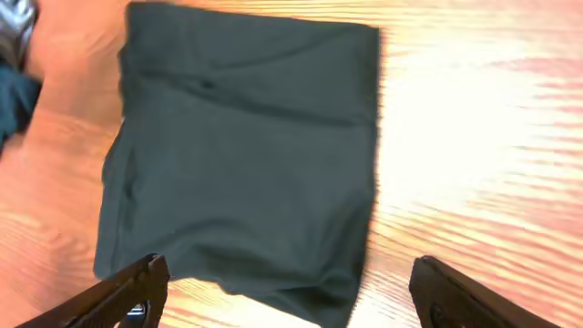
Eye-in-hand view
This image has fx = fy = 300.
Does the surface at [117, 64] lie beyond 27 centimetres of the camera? Yep.
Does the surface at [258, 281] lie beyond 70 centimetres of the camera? Nope.
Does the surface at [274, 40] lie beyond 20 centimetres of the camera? Yep.
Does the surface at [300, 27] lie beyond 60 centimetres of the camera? Nope.
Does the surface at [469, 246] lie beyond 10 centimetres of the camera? Yep.
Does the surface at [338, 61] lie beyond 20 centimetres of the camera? Yep.
